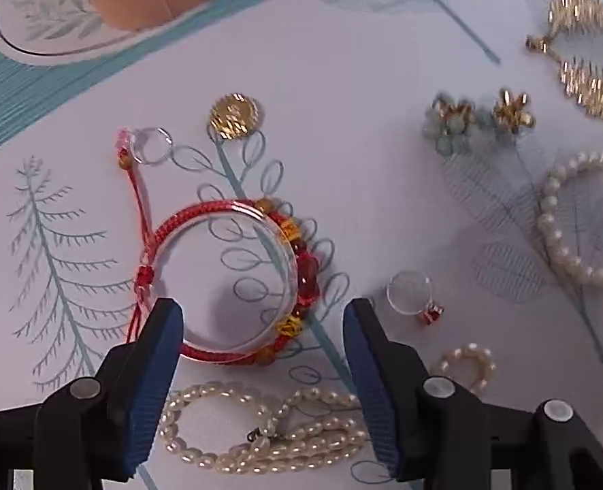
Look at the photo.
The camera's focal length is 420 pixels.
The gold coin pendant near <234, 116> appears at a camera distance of 0.161 m.
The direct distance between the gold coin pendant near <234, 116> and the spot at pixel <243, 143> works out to 0.012 m.
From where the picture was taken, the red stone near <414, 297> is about 0.147 m away.
